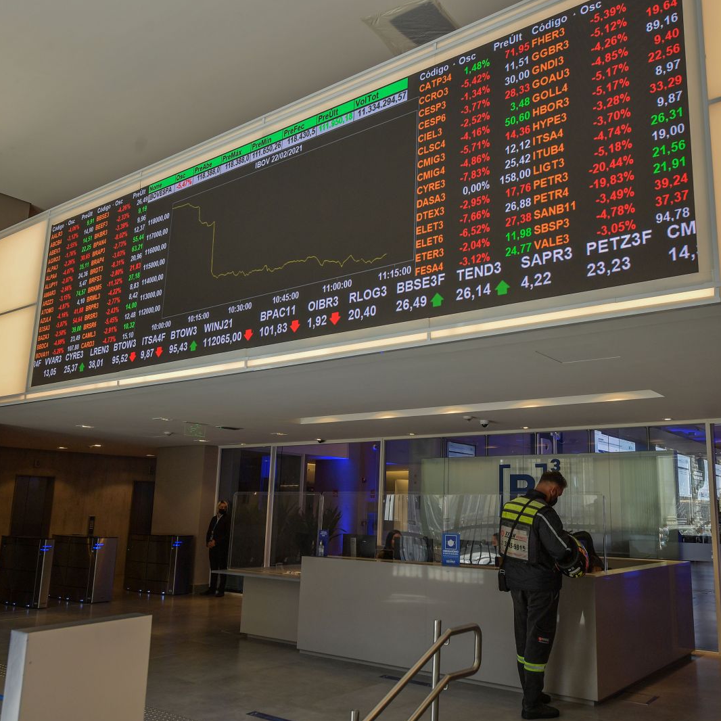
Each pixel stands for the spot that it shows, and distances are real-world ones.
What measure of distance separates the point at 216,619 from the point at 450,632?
6.33 m

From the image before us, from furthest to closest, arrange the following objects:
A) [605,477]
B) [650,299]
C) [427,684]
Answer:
[605,477] > [427,684] > [650,299]

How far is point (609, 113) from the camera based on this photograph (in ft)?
11.9

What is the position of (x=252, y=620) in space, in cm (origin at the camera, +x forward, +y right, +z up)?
(799, -122, -294)

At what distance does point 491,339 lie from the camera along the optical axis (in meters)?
3.97

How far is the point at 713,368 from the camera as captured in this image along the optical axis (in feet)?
16.1

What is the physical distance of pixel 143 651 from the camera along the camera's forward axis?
112 inches

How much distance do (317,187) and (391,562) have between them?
3.61 m

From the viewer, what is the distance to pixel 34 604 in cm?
1026

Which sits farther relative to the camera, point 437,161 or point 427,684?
point 427,684

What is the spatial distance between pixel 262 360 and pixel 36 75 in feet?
11.0

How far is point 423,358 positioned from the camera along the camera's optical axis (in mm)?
4636

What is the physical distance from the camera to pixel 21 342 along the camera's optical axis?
736 cm

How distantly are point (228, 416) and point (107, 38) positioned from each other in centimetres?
427

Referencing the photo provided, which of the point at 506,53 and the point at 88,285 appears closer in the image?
the point at 506,53

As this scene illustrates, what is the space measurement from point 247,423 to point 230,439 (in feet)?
8.36

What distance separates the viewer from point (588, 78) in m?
3.73

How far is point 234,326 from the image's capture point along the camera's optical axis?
17.3 feet

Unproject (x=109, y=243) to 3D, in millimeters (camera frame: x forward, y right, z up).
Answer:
(6557, -2324, 1088)

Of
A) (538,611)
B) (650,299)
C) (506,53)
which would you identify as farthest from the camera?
(538,611)

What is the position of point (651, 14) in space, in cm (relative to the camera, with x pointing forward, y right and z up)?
(360, 149, 177)

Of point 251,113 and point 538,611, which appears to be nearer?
point 538,611

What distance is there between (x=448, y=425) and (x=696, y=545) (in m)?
3.02
